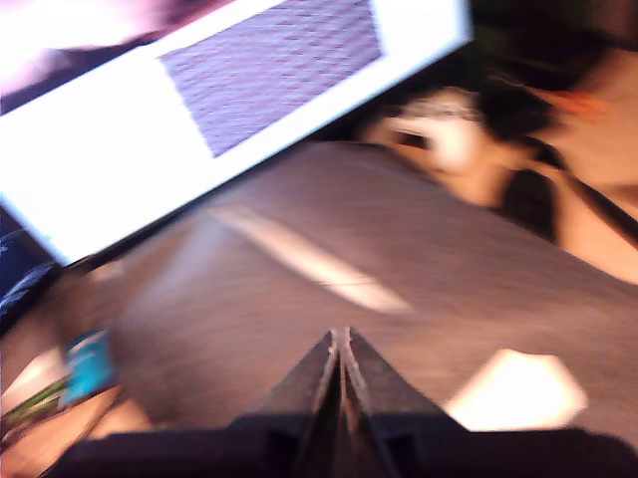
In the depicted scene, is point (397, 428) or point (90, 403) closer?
point (397, 428)

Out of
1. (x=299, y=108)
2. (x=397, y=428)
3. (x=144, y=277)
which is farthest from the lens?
(x=299, y=108)

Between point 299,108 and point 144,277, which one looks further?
point 299,108

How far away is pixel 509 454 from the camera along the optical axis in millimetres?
53

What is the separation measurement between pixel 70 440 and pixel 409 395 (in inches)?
21.15

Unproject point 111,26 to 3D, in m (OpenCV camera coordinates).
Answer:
(-0.177, -0.180, 0.372)

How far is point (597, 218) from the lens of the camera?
1.562ft

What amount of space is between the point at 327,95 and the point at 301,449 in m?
0.49

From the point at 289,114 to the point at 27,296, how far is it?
1.050 ft

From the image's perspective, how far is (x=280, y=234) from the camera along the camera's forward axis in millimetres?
350

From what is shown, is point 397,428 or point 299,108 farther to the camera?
point 299,108

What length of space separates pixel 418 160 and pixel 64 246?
43.4cm

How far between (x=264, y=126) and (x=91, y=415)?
0.38 meters

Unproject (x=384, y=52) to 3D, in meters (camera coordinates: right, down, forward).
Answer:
(0.070, -0.230, 0.542)

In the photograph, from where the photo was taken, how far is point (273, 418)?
0.270ft

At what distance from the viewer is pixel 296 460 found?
0.232 ft

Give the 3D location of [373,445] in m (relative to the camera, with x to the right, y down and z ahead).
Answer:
(0.009, 0.038, 0.086)

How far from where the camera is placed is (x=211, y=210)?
391 mm

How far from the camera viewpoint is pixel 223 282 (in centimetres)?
33.2

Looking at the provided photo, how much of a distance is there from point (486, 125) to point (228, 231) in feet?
1.40

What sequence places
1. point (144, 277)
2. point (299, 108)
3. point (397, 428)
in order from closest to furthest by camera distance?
point (397, 428)
point (144, 277)
point (299, 108)

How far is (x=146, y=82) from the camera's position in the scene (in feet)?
1.33

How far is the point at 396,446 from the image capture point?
2.70 inches
